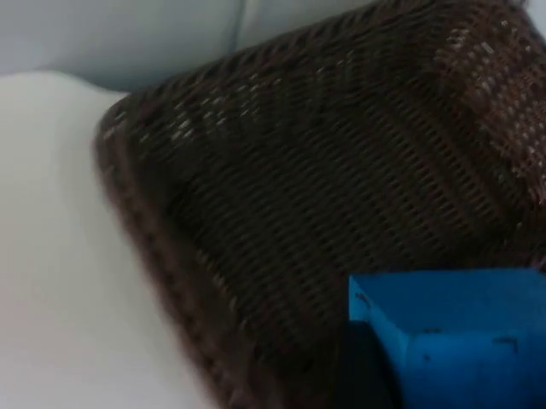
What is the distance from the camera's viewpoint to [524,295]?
107mm

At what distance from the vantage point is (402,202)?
34.3 centimetres

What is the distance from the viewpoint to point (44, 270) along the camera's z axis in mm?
297

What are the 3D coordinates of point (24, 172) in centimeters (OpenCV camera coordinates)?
(-14.9, -2.5, 31.3)

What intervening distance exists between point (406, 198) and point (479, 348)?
0.861ft

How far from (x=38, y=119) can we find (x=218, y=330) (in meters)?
0.182

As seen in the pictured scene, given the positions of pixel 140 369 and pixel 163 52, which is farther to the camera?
pixel 163 52

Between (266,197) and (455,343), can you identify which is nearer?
(455,343)

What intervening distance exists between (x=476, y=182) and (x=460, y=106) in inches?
2.34

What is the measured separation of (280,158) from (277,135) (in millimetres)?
15

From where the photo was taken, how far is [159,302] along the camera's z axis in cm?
23.8

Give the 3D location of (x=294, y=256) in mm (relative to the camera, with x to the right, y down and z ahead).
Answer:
(11, 26, 313)

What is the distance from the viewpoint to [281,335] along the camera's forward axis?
0.294 m

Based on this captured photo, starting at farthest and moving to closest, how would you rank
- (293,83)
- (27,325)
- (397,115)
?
(397,115) → (293,83) → (27,325)

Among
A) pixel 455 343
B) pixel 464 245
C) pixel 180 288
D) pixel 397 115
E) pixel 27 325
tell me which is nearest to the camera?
pixel 455 343

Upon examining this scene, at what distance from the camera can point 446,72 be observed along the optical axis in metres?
0.378

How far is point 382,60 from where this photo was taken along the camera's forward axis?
0.351 m

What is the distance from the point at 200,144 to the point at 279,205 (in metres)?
0.061

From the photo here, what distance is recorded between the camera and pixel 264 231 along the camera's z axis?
31.6 centimetres

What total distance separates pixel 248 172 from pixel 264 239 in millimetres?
45

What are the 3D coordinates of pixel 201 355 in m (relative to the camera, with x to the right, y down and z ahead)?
(-0.033, 0.062, 0.230)

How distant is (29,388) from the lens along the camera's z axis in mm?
275

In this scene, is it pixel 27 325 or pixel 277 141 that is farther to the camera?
pixel 277 141
